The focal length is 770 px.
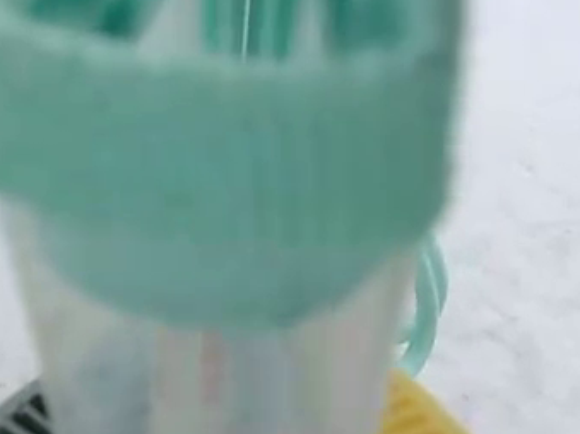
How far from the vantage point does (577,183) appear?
0.373 m

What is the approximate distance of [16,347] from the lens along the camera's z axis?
0.942 ft

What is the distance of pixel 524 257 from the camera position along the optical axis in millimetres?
335

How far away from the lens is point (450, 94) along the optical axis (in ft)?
1.399

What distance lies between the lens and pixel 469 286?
1.055ft

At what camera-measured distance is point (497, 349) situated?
298 millimetres

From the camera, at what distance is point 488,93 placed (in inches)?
16.93
